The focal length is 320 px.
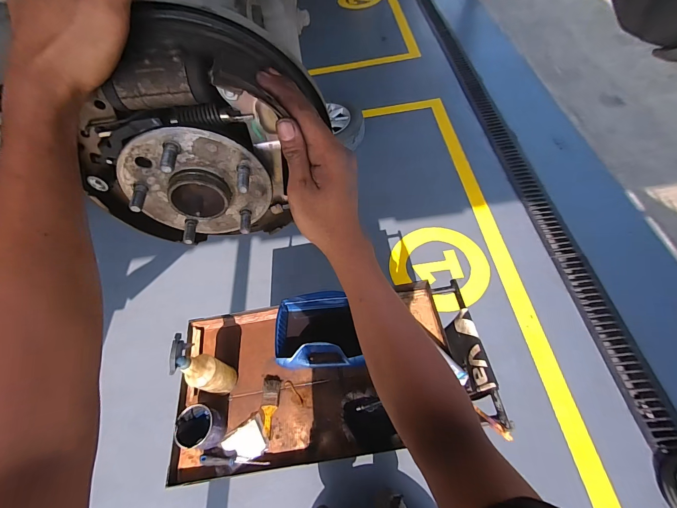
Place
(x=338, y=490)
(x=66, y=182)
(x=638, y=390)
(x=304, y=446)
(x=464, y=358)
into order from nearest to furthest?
(x=66, y=182) < (x=304, y=446) < (x=464, y=358) < (x=338, y=490) < (x=638, y=390)

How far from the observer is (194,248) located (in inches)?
84.91

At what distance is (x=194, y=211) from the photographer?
0.354 metres

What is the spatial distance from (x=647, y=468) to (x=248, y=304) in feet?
7.388

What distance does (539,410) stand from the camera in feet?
5.393

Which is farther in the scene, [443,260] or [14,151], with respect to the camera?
[443,260]

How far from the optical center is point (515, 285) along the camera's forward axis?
1.863 metres

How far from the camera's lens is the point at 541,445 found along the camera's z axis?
1646 mm

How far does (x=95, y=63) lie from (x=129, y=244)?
2279 mm

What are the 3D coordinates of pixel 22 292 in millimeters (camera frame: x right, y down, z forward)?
(-207, 25, 209)

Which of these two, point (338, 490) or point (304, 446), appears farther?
point (338, 490)

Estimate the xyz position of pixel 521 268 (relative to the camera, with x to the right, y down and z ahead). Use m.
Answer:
(1.284, 0.103, 2.238)

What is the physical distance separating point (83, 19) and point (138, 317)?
7.206ft

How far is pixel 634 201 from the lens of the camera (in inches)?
84.68

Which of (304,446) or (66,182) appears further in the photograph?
(304,446)

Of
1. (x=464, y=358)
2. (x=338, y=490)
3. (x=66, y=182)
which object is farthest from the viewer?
(x=338, y=490)

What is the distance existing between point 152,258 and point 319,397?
5.841ft

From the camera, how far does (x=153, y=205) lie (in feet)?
1.161

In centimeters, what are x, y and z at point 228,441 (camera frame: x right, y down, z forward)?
(-30.2, 51.5, 87.7)

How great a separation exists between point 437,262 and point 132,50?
1930 mm

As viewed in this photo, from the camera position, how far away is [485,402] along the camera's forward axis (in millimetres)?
898

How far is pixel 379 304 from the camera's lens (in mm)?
338

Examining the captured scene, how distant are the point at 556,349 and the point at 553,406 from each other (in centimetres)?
52.4
